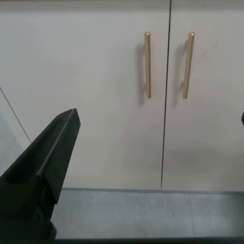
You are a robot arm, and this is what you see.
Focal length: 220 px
The distance between the lens and point (69, 50) is 44.8 centimeters.
The estimated depth of the closed cabinet doors near (167, 135) from the camera is 59.2 centimeters.
Looking through the camera, point (82, 104) is about 54.0 centimeters away.
Point (54, 56) sits 46.0 centimeters from the camera.
Point (144, 60) lies at roughly 44.5 centimeters from the camera.
Comparing point (11, 83) and point (191, 171), the smaller distance from the camera belongs to point (11, 83).
The image puts point (211, 183) at a depth of 74.1 centimeters.
The real-world distance between the closed cabinet doors near (167, 135) and point (144, 60) is approximately 23.0 centimeters.
